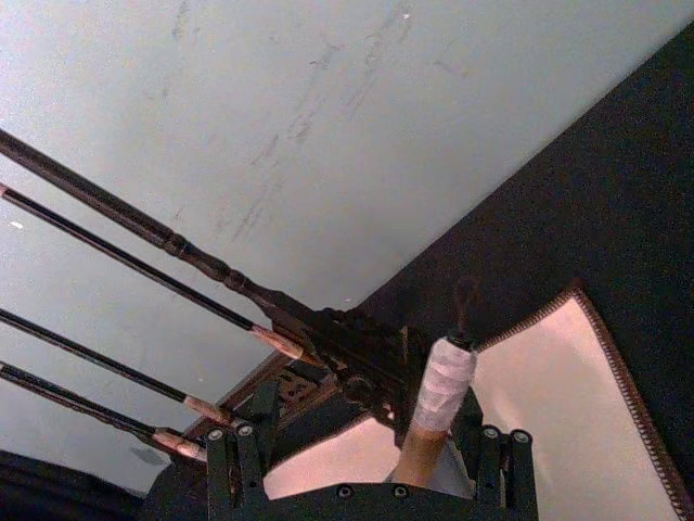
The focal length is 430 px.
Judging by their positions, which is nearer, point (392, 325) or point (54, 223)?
point (54, 223)

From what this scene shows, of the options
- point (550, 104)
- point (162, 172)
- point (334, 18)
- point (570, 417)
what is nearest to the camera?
point (570, 417)

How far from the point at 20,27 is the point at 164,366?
446 mm

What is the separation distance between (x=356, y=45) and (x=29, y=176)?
34.9cm

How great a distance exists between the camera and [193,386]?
65.0 cm

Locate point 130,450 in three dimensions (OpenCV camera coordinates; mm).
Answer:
(-418, 371, 827)

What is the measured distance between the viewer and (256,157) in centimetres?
38.6

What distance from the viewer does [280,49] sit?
32.4 cm

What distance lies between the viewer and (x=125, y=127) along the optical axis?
1.240 feet

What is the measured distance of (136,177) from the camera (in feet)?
1.351

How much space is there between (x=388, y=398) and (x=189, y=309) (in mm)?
336

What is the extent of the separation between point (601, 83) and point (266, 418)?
0.334 m

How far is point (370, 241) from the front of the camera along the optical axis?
1.425 feet

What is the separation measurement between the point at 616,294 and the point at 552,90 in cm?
17.7

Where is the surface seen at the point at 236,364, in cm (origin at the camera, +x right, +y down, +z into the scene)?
(-15.2, 14.5, 60.1)

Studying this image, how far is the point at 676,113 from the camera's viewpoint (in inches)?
10.08

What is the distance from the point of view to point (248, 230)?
441 millimetres

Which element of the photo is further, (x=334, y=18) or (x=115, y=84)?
(x=115, y=84)

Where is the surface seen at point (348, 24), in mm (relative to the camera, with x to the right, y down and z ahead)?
(3, -172, 309)

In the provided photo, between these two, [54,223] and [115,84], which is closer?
[54,223]

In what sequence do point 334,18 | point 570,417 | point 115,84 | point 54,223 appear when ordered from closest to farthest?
point 570,417 < point 54,223 < point 334,18 < point 115,84

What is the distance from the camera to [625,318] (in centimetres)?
21.7

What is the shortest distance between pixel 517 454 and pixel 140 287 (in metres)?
0.489
